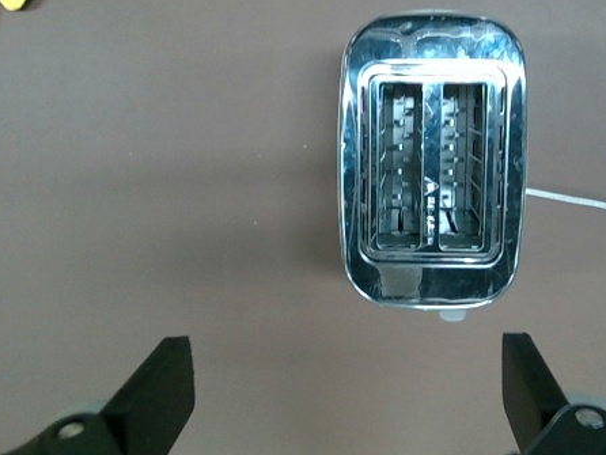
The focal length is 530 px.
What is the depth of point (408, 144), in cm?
51.3
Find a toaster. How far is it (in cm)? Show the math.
Location: (434, 178)
Edges: (432, 12), (432, 308)
Span in pixels = 308 - 12 = 296 px
True span ~ 24.5 cm
Depth = focal length * true span / span in pixels = 530 * 24.5 / 296 = 43.9 cm
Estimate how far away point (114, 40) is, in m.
0.612
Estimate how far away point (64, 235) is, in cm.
64.0
